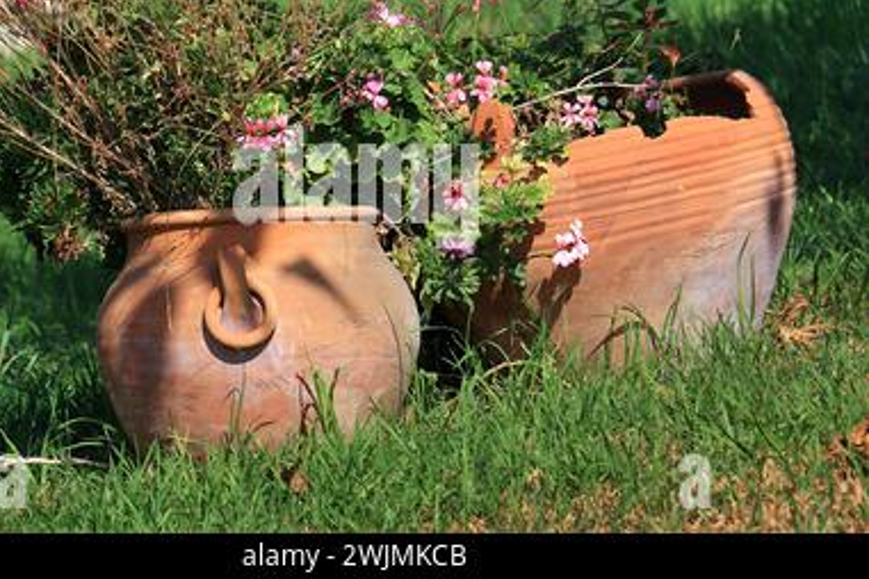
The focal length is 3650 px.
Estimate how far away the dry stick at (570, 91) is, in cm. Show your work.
Endpoints: (514, 107), (643, 84)
Physical span ≈ 30.9 cm
Span in pixels = √((643 − 514)² + (107 − 84)²) = 131 px
Distance from the camera = focal length × physical span ÷ span in pixels = 3650 × 30.9 ÷ 131 = 861.0 cm
